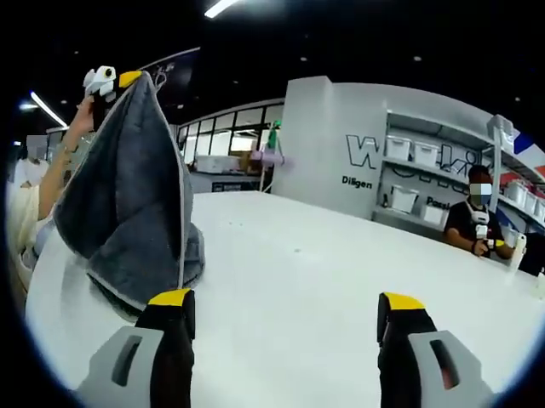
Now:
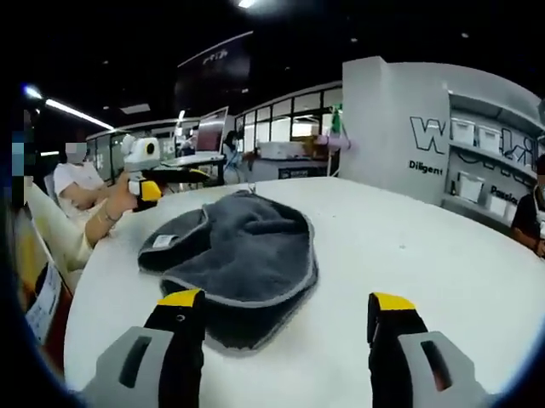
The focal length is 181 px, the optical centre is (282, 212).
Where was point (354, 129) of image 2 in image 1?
[290, 146]
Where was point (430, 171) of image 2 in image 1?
[363, 185]
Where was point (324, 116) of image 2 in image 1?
[264, 131]
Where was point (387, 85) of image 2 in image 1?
[328, 104]
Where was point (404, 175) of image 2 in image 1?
[336, 190]
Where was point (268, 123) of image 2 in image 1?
[210, 136]
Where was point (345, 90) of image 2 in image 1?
[286, 107]
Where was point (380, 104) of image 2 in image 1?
[318, 123]
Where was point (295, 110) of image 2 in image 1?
[237, 124]
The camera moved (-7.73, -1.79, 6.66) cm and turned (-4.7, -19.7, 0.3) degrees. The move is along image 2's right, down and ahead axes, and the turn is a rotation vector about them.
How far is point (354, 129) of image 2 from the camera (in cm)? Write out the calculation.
In image 1: (290, 146)
Lens distortion: too large to triangulate
Depth by eye ≈ 244.5 cm
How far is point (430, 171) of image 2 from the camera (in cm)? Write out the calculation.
In image 1: (363, 185)
Lens distortion: too large to triangulate
Depth by eye ≈ 175.9 cm
